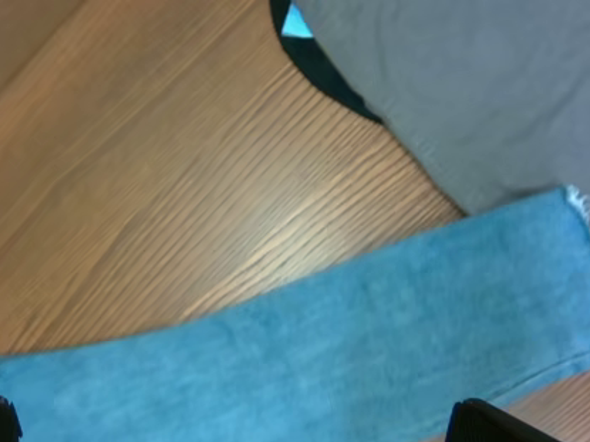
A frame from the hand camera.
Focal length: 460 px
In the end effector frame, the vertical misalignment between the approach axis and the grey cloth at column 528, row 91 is 35 mm up.
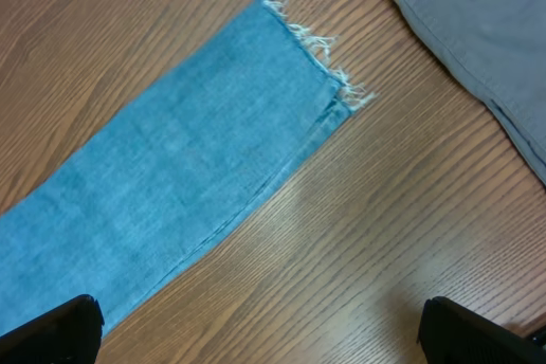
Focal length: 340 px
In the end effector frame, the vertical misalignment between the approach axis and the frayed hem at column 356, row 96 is 14 mm up.
